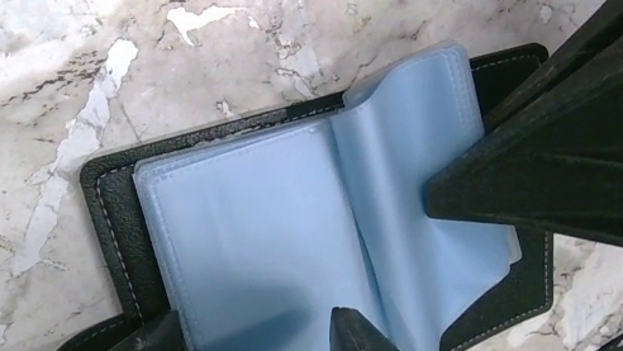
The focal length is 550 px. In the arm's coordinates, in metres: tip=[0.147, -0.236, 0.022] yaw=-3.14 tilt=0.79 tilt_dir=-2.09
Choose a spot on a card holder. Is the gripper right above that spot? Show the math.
Card holder: pixel (521, 295)
Where the gripper would land: (246, 312)
Error right in the image ≈ 0.120 m
Error up in the image ≈ -0.013 m (as if seen from straight overhead; perspective puts the point's pixel above the landing spot)
Image right, in the arm's axes = (cos(yaw), sin(yaw)) = (cos(-3.14), sin(-3.14)) = (-1.000, -0.002)
Image up, in the arm's axes = (-sin(yaw), cos(yaw)) = (0.002, -1.000)
Move = error right × image right + error up × image up = 0.120 × (-1.000, -0.002) + (-0.013) × (0.002, -1.000) = (-0.120, 0.013) m
Goal = tip + move = (0.147, -0.236) + (-0.120, 0.013) = (0.027, -0.223) m
Distance to move = √((-0.120)² + 0.013²) = 0.121 m
Lined up (within 0.02 m)? 0.121 ≥ 0.02, so no
